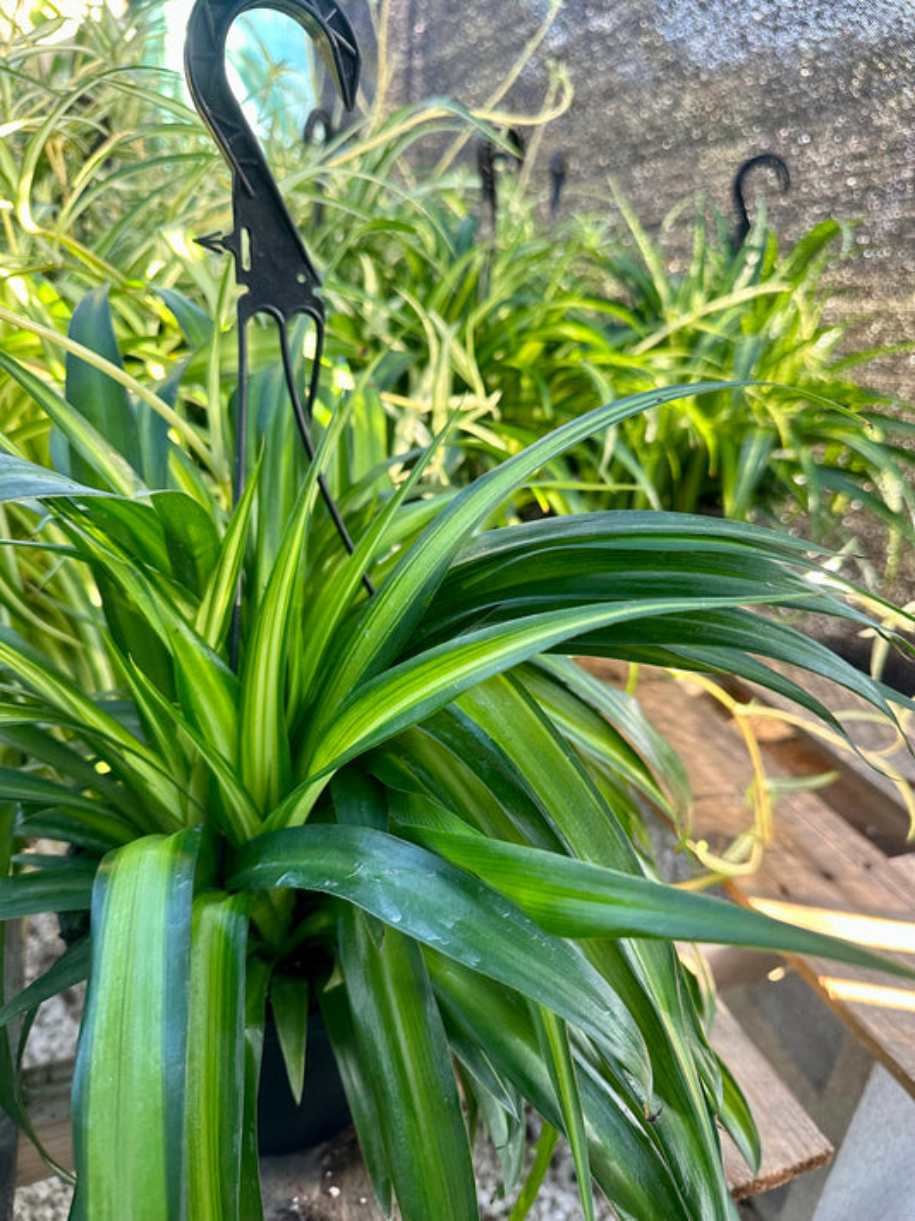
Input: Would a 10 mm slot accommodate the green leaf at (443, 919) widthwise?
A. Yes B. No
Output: B
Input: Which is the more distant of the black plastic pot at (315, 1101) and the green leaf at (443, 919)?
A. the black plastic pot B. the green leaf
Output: A
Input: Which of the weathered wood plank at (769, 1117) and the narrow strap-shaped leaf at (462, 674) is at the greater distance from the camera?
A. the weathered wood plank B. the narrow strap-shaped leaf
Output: A
